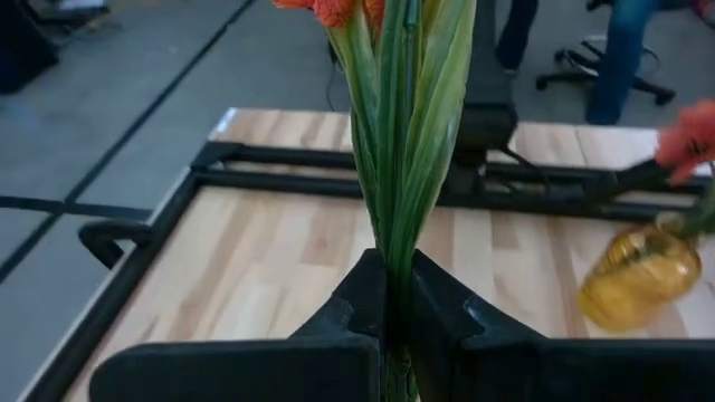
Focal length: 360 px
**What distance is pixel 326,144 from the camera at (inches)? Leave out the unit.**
21.9

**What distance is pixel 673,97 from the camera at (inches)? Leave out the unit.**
76.6

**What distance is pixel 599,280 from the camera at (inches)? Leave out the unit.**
13.2

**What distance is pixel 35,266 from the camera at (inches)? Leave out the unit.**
59.6

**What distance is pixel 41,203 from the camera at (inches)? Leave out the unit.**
69.8

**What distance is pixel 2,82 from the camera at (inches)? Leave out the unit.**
96.4

